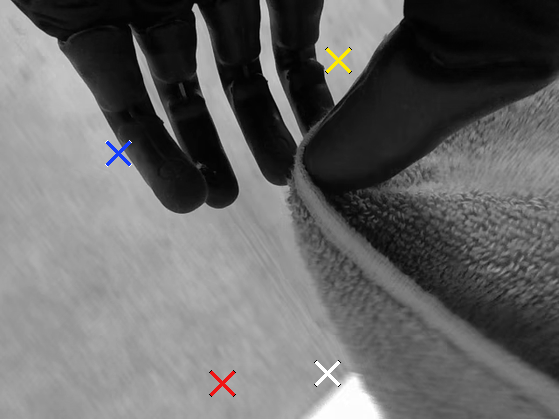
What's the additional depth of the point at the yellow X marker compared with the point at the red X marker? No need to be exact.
9 inches.
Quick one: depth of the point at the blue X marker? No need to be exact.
23 inches.
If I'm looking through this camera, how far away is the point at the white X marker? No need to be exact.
25 inches.
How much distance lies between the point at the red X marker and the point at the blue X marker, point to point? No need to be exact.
17 inches.
